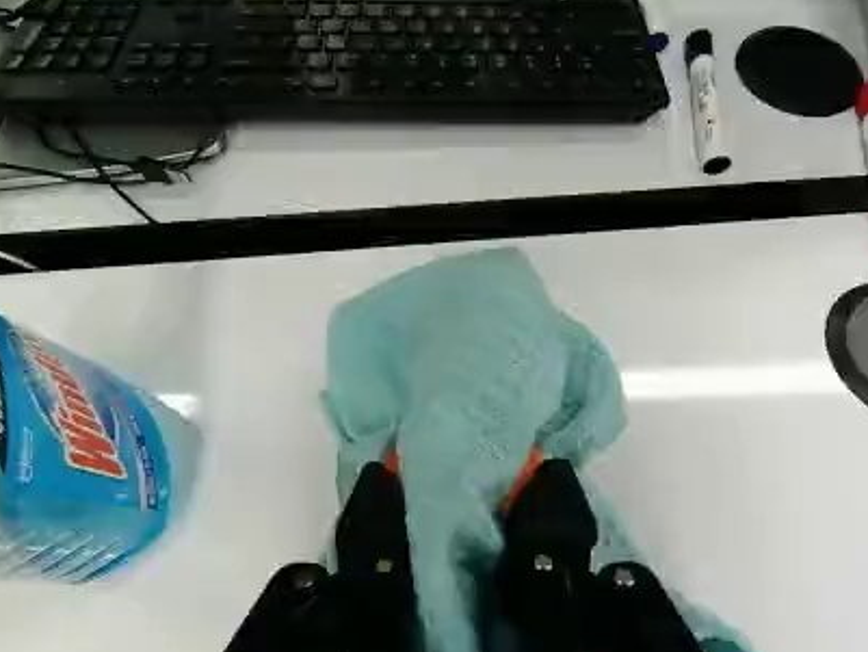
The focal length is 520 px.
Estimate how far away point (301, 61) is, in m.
0.331
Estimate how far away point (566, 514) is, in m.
0.121
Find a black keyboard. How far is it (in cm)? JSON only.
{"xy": [195, 55], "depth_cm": 33.2}
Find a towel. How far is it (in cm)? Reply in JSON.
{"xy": [455, 364], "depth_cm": 13.0}
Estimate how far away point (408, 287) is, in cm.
15.3
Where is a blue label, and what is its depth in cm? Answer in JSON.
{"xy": [76, 436], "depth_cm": 20.3}
